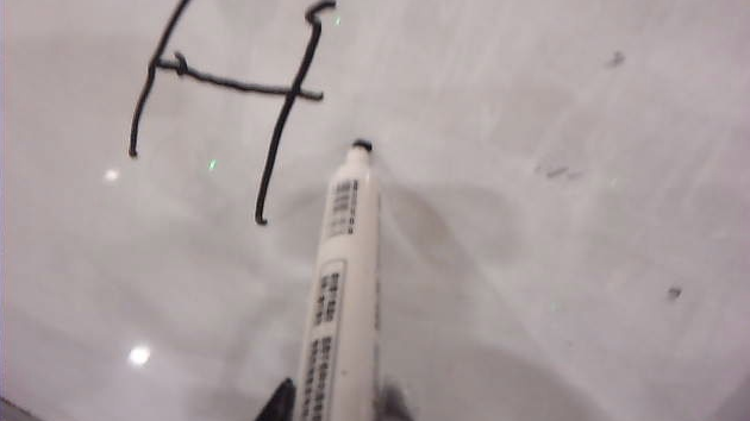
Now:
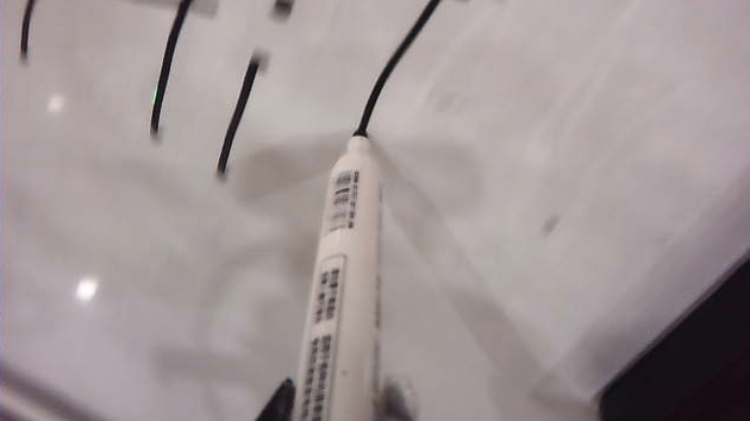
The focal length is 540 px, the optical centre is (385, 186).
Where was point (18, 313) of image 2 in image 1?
[115, 397]
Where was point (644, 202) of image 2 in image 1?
out of view
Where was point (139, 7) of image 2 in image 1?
[246, 104]
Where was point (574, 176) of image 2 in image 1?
[694, 244]
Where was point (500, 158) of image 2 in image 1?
[613, 229]
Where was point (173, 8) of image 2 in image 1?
[278, 103]
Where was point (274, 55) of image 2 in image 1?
[376, 140]
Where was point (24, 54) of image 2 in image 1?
[133, 151]
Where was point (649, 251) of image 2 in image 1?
out of view
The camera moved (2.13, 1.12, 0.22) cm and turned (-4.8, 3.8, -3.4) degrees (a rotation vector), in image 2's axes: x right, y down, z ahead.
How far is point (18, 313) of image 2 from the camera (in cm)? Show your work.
In image 1: (115, 397)
Lens distortion: small
Without the rotation = (115, 397) rotated by (4.8, -3.8, 3.4) degrees = (66, 336)
Shift in x = 66 - 18 = 48 px
Pixels from centre = 66 - 385 = -319 px
Depth = (focal length × move right - pixels from centre × move ahead) / shift = (540 × 2.13 - (-319) × 0.22) / 48 = (1150.2 - (-70.18)) / 48 = 1220.38 / 48 = 25.4 cm
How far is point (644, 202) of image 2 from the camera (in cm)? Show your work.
In image 1: out of view, so can't triangulate
Depth by eye ≈ 15.6 cm
